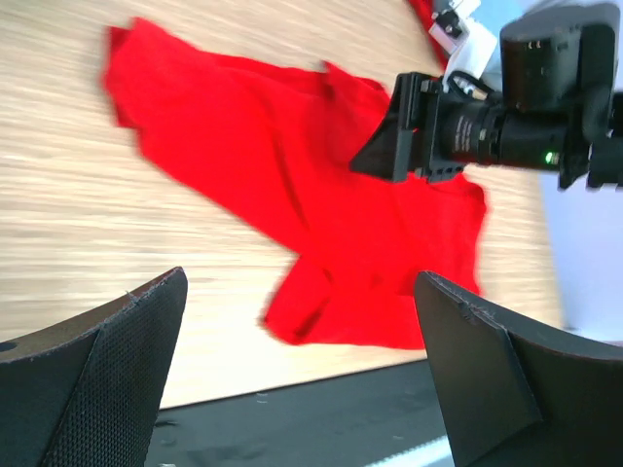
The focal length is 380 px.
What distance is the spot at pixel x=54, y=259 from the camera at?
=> 31.2 cm.
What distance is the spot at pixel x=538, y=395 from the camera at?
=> 7.4 cm.
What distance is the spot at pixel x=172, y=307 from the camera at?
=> 13.5 cm.
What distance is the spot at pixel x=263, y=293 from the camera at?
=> 41.1 cm.
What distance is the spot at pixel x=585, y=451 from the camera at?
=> 6.6 cm.
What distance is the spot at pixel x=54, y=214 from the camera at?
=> 31.8 cm.
